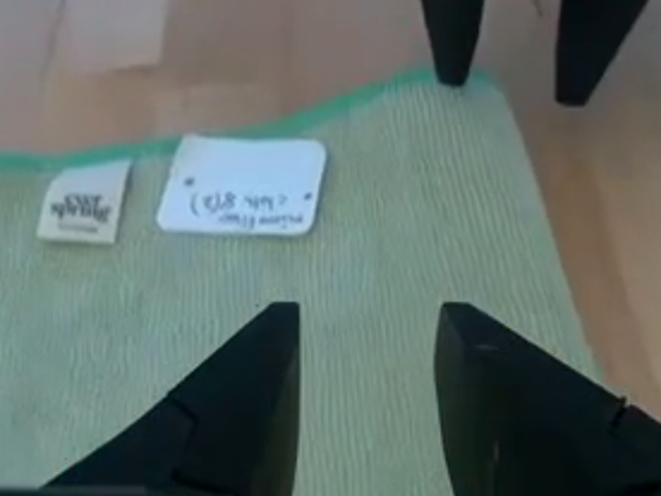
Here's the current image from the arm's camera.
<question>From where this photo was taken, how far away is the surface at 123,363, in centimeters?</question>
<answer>22.9 cm from the camera.</answer>
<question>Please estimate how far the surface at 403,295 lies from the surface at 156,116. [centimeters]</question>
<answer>It's about 11.7 cm.</answer>
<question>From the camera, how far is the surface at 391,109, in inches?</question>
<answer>Close to 10.6 in.</answer>
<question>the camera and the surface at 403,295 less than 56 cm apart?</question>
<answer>yes</answer>
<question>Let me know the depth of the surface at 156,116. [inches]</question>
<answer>Estimated at 11.1 in.</answer>
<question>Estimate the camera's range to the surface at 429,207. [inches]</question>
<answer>Approximately 9.7 in.</answer>
